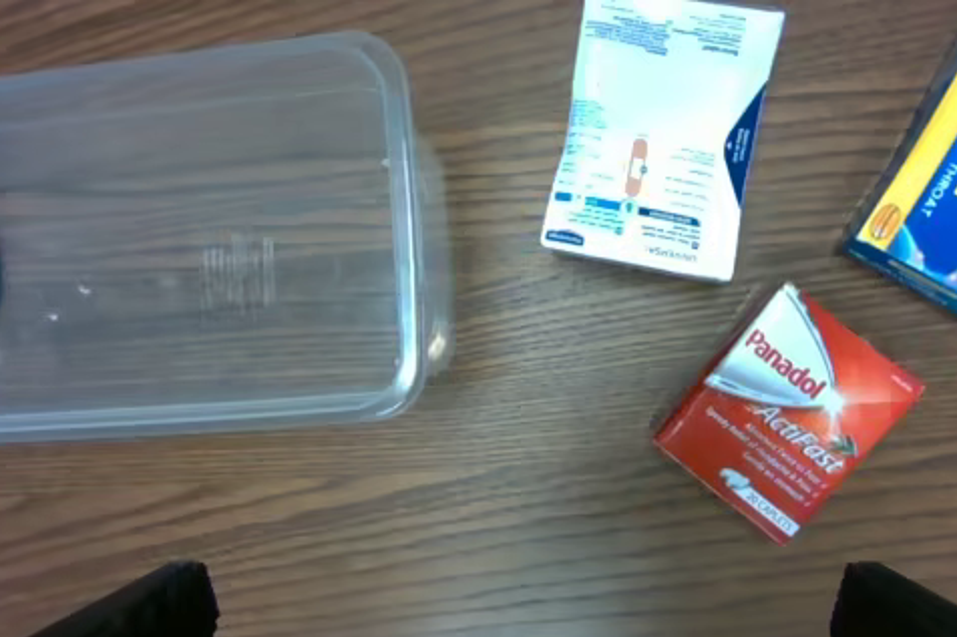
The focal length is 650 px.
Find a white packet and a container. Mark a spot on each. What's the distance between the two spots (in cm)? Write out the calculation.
White packet: at (674, 53), depth ≈ 26.2 cm
Container: at (192, 191), depth ≈ 33.4 cm
Gap in the image plane ≈ 23.4 cm
Depth gap = 33.4 - 26.2 = 7.2 cm
Distance = √(gap in the image plane² + depth gap²) = √(23.4² + 7.2²) = 24.5 cm
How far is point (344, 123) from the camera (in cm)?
32.2
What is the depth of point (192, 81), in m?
0.24
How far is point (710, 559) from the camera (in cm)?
30.3
